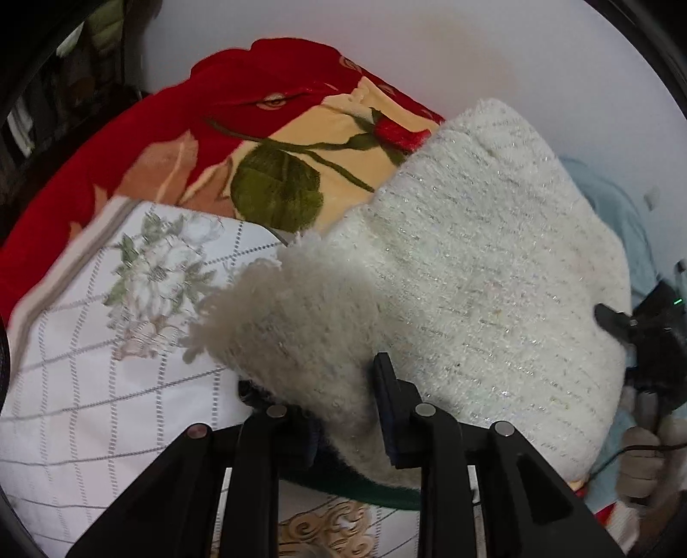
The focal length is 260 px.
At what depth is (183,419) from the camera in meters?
0.145

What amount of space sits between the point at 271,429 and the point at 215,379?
0.408ft

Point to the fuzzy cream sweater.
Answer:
(472,275)

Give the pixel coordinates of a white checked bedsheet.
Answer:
[107, 344]

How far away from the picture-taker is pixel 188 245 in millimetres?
197

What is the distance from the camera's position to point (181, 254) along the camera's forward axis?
7.55 inches

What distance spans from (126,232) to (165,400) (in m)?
0.152

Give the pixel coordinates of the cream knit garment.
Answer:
[494, 275]

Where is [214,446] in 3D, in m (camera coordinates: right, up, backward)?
(-0.039, -0.047, -0.061)

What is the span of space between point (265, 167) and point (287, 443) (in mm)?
280

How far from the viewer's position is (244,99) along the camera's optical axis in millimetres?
301

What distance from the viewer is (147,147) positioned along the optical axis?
0.213 meters

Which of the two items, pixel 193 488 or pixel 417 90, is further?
pixel 417 90

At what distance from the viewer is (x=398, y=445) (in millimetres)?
65

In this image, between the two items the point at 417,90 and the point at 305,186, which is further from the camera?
the point at 417,90

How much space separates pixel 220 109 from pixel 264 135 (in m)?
0.091

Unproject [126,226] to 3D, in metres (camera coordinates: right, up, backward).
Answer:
(-0.201, 0.057, -0.178)

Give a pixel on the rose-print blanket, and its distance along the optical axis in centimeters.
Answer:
(241,142), 26.9 centimeters

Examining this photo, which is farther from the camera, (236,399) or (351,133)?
(351,133)

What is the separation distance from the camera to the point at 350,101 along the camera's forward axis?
39.6cm

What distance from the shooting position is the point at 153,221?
19.1 centimetres
